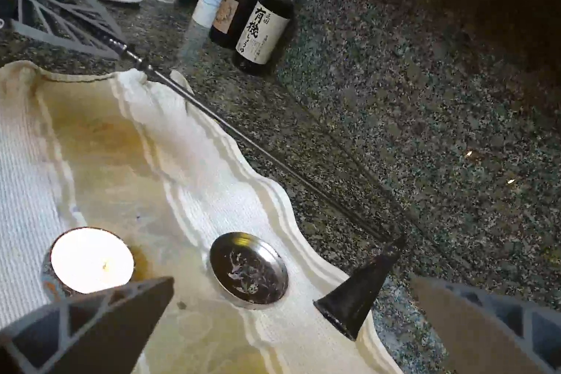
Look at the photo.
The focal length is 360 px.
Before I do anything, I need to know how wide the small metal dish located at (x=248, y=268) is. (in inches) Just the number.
3.3
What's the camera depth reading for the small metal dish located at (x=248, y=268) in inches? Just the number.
13.5
